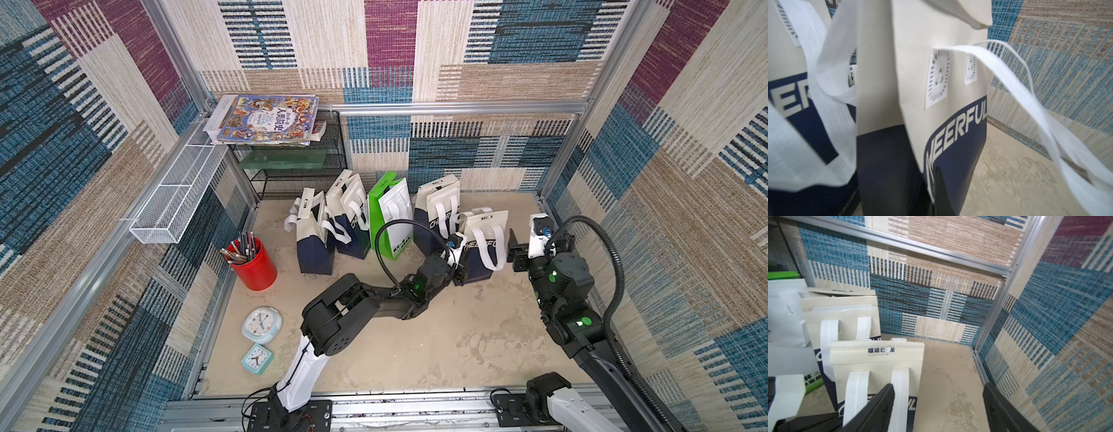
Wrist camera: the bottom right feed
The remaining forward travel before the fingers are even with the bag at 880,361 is 7cm.
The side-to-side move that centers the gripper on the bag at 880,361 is 9cm left.
